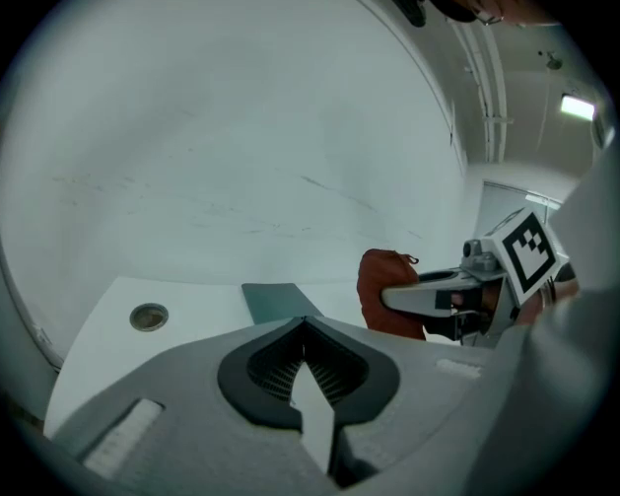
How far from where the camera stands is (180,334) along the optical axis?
0.541ft

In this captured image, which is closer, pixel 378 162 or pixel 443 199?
pixel 378 162

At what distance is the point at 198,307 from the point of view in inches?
9.15

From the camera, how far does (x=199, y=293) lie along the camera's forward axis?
266mm

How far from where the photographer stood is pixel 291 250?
1.362 feet

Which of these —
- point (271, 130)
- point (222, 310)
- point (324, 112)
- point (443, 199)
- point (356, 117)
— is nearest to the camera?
point (222, 310)

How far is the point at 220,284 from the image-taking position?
0.329 meters

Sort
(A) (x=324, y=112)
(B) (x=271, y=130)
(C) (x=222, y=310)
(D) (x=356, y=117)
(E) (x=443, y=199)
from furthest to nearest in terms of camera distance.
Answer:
(E) (x=443, y=199) > (D) (x=356, y=117) > (A) (x=324, y=112) > (B) (x=271, y=130) > (C) (x=222, y=310)

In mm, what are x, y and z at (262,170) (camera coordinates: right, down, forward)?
(-109, -179, 309)

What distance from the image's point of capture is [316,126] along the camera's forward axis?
1.095 ft

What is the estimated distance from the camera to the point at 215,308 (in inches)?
9.86

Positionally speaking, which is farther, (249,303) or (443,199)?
(443,199)

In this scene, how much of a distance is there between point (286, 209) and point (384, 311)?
0.313 meters

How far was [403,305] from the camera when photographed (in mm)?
135

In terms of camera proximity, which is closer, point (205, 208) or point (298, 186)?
point (205, 208)

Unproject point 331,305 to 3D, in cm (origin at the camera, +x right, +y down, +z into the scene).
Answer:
(6.0, 16.0, 39.8)

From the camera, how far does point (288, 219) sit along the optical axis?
38.2 centimetres

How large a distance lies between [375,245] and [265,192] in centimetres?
49.9

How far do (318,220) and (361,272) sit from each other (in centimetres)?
27.4

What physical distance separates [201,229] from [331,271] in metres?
0.417

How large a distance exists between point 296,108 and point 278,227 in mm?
313

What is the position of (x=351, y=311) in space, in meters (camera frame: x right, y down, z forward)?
(0.117, 0.179, 0.397)

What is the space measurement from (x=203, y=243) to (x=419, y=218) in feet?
3.588
